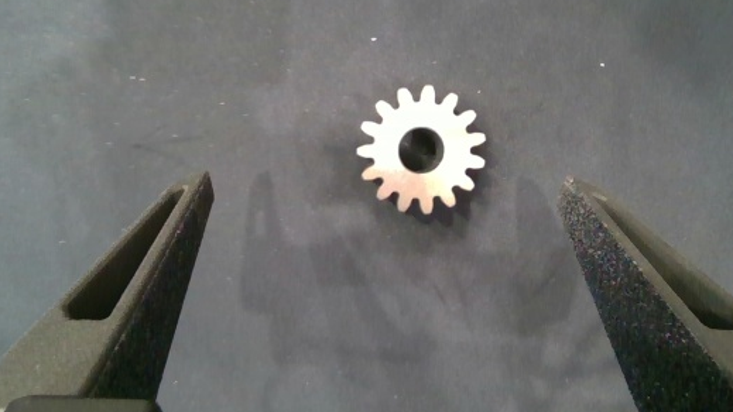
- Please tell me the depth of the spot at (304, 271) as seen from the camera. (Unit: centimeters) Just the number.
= 18.4
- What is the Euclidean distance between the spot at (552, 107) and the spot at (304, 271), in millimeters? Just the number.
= 115
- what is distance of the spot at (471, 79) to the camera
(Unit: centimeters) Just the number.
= 17.4
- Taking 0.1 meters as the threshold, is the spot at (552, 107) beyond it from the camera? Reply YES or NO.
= YES
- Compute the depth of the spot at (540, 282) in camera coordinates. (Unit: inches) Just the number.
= 7.3
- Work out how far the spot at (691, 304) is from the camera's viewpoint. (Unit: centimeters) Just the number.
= 8.9
